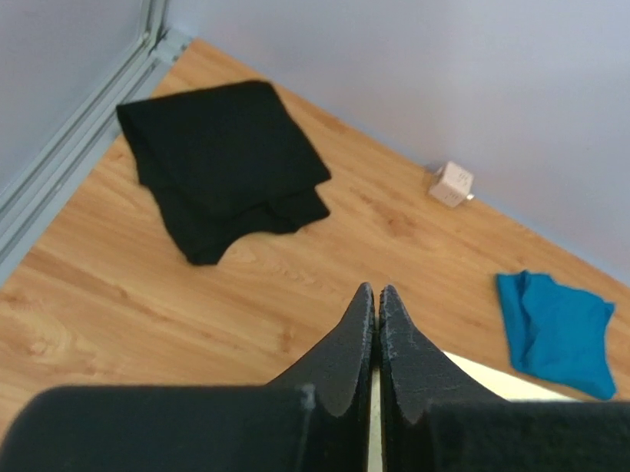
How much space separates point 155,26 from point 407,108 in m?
0.434

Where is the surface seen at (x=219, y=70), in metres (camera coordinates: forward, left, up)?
(0.844, 0.154, 0.273)

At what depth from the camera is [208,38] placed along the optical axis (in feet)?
2.816

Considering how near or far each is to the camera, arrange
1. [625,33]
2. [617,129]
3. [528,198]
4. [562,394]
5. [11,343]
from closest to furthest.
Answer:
1. [11,343]
2. [625,33]
3. [617,129]
4. [562,394]
5. [528,198]

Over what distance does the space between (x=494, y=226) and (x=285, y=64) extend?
0.489 m

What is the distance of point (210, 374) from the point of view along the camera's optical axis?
63.3cm

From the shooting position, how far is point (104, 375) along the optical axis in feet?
1.941

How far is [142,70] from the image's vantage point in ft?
2.697

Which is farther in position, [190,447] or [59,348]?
[59,348]

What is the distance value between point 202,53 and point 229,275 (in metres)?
0.391

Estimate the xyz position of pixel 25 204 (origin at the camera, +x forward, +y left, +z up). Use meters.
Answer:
(0.672, 0.358, 0.040)

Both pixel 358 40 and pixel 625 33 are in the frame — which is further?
pixel 358 40

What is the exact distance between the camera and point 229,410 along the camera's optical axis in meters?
0.034

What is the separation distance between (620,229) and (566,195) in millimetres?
144

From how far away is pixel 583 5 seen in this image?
2.012ft

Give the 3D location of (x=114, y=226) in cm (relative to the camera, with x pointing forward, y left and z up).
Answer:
(67.0, 25.1, 1.3)

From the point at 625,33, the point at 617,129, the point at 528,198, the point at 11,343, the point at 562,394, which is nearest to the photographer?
the point at 11,343

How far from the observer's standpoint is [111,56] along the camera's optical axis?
806mm

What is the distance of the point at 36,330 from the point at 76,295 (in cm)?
5.4

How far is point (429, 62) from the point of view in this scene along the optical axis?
2.485ft

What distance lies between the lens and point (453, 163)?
0.885 metres

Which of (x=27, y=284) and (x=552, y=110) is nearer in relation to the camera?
(x=27, y=284)

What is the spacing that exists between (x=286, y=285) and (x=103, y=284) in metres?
0.230
